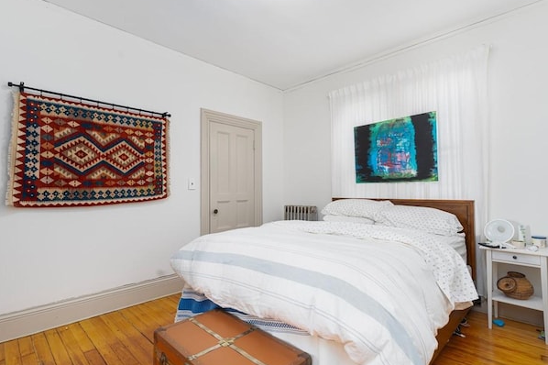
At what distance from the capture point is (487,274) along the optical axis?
7.60 feet

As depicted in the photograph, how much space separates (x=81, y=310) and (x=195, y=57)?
2783mm

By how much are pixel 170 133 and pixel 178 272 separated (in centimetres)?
168

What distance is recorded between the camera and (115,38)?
2692 millimetres

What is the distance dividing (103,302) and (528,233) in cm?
369

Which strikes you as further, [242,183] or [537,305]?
[242,183]

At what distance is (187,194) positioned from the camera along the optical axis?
127 inches

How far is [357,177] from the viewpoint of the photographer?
3.43m

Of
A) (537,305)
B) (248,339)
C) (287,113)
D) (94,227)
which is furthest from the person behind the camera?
(287,113)

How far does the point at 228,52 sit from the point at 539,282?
3.60 meters

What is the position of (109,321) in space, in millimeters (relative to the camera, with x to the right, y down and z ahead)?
(-1385, 1168, 2388)

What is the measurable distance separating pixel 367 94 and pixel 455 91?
0.92 m

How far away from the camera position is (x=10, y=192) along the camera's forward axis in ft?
6.81

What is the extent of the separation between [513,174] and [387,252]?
1723mm

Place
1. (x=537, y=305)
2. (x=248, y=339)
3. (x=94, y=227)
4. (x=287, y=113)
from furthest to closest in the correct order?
(x=287, y=113) > (x=94, y=227) > (x=537, y=305) > (x=248, y=339)

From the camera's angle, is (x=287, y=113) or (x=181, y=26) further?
(x=287, y=113)

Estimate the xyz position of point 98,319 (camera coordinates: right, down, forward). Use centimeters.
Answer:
(-150, 117, 242)

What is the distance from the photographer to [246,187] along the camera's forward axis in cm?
385

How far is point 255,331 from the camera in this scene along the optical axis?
142 centimetres

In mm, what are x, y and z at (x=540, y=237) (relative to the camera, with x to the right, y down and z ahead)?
(2109, 438, 2267)

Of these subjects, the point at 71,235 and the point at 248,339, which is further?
the point at 71,235

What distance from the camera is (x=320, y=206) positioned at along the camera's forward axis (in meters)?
3.89

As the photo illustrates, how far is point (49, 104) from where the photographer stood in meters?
2.25
